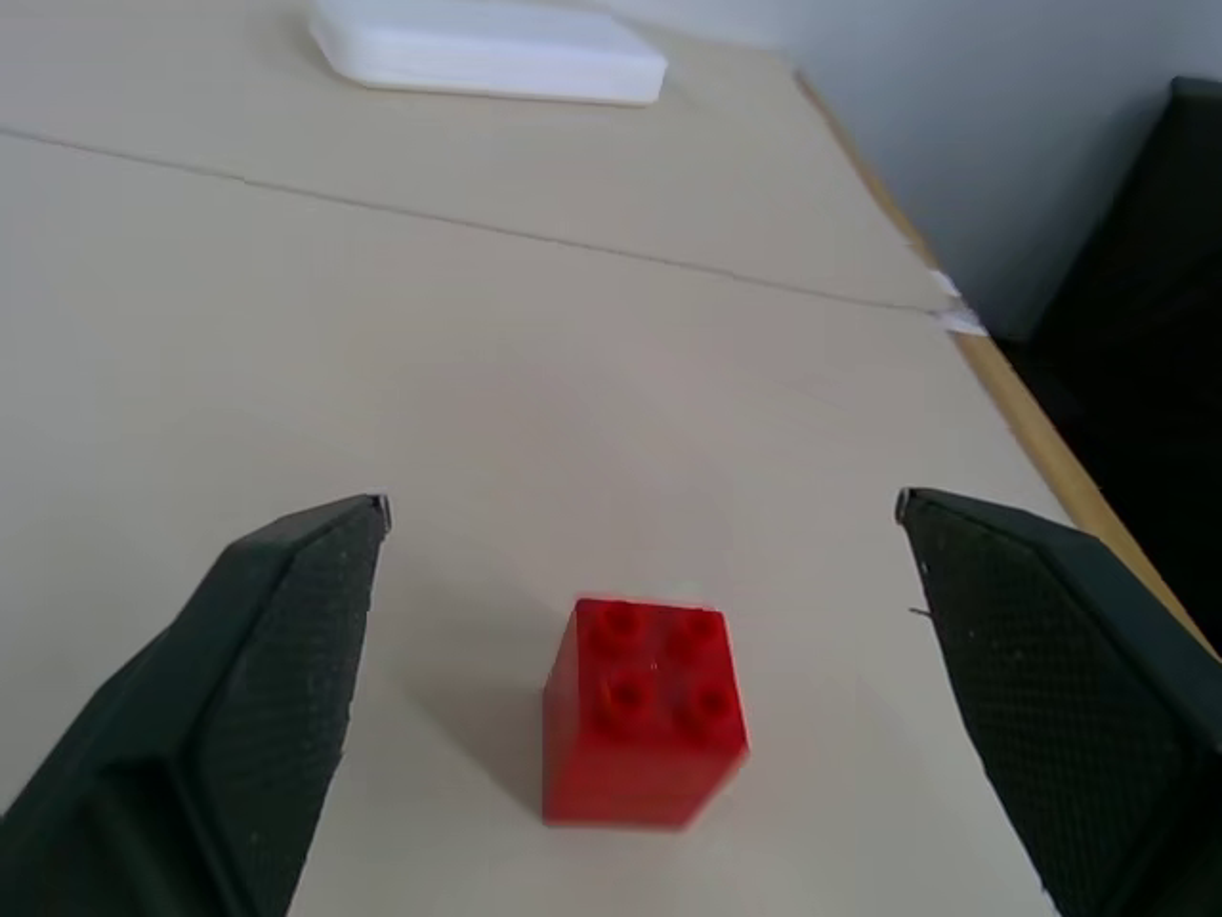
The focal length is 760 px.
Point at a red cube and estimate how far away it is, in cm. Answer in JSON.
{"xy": [642, 707], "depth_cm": 12.5}
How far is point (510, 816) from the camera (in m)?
0.140
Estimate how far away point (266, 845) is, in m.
0.065
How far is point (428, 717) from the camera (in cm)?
14.8
